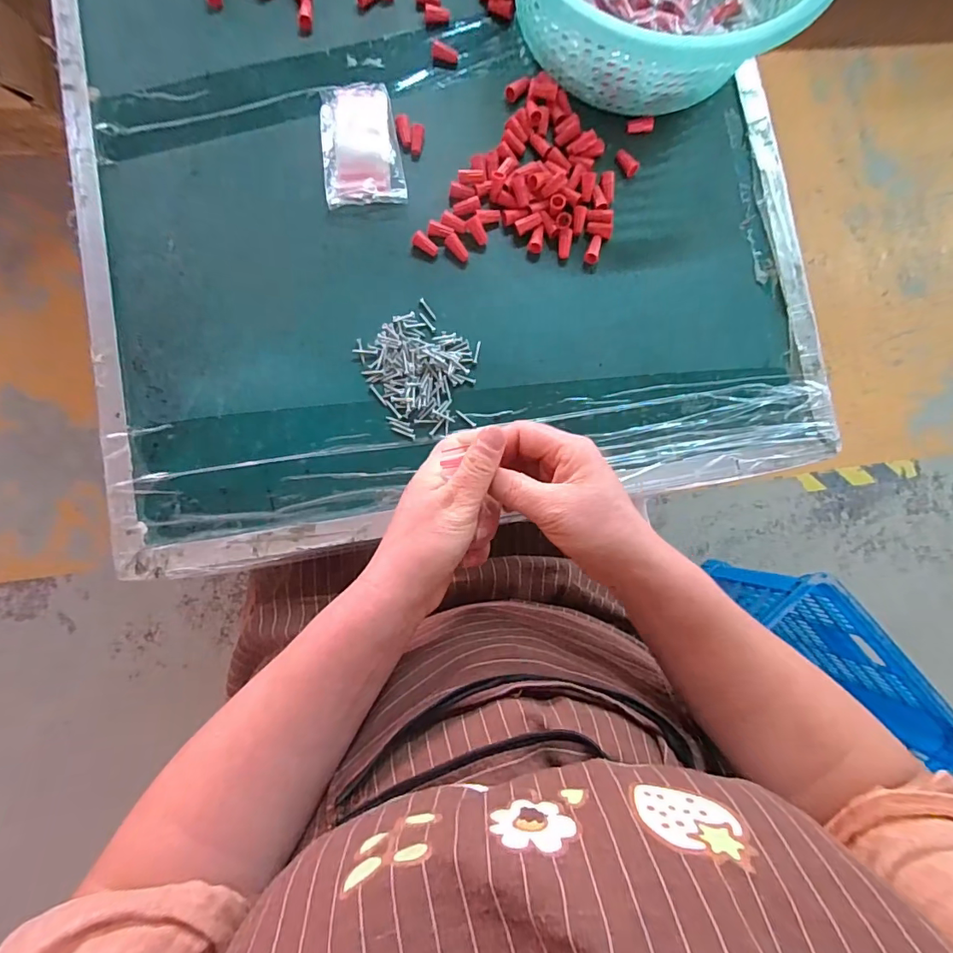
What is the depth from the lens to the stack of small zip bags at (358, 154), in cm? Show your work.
Edges: (361, 83), (361, 206)
True size parallel to the image plane ≈ 10.4 cm
Apparent size = 206 - 83 = 123 px
Focal length ≈ 490 px
Depth = focal length * true size / apparent size = 490 * 10.4 / 123 = 41.4 cm
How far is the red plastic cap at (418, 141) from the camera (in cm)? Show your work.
Edges: (418, 123), (416, 158)
True size parallel to the image plane ≈ 3.0 cm
Apparent size = sqrt((418 - 416)^2 + (158 - 123)^2) = 35 px
Depth = focal length * true size / apparent size = 490 * 3.0 / 35 = 42.0 cm
